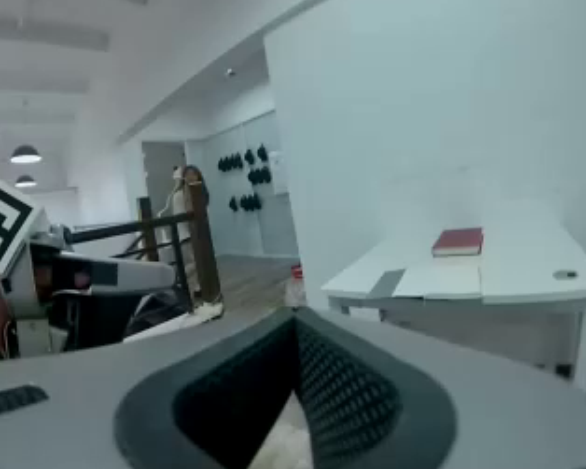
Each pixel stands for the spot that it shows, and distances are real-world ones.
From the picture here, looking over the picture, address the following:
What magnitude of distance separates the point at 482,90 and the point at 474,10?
354 mm

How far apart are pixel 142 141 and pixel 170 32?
248.1 centimetres

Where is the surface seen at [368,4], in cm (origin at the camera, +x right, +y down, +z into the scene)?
(38.3, -110.8, 106.6)

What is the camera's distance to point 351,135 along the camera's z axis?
52.33 inches

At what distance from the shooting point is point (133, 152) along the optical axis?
156.61 inches

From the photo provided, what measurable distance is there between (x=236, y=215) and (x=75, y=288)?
15.884 ft

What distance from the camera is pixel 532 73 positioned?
0.77m

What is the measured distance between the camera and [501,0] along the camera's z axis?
729 mm

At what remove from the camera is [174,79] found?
2.12m

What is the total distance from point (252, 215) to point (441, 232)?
3.78 metres

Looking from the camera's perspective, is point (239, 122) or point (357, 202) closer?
point (357, 202)

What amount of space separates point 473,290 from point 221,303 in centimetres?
237.4

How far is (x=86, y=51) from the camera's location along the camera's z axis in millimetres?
2989

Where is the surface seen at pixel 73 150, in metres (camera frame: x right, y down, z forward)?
(-4.455, -1.512, 4.648)

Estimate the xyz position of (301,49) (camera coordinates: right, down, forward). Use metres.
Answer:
(0.050, -1.039, 1.370)

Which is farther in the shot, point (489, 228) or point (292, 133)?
point (292, 133)

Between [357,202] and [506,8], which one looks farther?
[357,202]

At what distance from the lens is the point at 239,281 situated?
368.1 cm

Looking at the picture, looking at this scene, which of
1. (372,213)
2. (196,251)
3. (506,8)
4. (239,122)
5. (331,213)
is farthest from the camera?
(239,122)

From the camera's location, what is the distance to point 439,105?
3.394 ft

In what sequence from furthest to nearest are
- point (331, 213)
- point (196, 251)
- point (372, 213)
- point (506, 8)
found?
point (196, 251)
point (331, 213)
point (372, 213)
point (506, 8)

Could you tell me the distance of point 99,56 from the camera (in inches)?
127.25

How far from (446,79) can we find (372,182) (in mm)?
583
